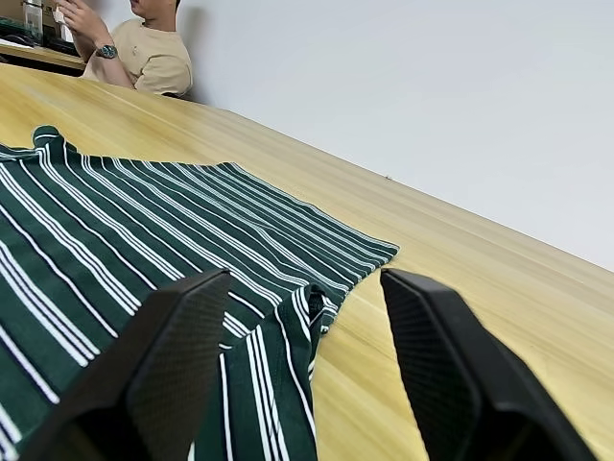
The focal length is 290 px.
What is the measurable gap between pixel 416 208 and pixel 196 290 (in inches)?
22.39

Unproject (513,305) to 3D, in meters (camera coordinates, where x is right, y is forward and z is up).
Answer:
(0.230, 0.327, -0.065)

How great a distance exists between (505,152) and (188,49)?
1.160 metres

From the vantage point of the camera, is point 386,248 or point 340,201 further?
point 340,201

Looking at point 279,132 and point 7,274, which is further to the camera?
point 279,132

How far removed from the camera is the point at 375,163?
83.4cm

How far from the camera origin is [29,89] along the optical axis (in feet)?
1.669

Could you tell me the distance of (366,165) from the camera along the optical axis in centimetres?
85.0

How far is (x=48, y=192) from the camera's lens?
9.44 inches

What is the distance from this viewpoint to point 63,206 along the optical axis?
23.1 cm

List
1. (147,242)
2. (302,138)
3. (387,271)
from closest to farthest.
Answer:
(387,271)
(147,242)
(302,138)

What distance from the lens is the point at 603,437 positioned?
0.185 metres

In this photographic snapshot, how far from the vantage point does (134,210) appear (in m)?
0.264

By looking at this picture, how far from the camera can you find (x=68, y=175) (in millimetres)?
277

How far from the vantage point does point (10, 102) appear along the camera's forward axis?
16.64 inches

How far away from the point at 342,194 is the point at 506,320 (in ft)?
1.033

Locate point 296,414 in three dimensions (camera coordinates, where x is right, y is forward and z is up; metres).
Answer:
(-0.005, 0.134, -0.077)

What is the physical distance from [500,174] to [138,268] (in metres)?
0.752

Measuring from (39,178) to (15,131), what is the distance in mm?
166

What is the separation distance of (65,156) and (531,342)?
484 millimetres

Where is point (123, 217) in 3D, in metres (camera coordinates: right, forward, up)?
(-0.157, 0.248, 0.026)

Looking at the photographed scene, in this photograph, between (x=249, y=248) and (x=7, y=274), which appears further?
(x=249, y=248)

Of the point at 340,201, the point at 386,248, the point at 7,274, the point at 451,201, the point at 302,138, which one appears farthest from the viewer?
the point at 302,138
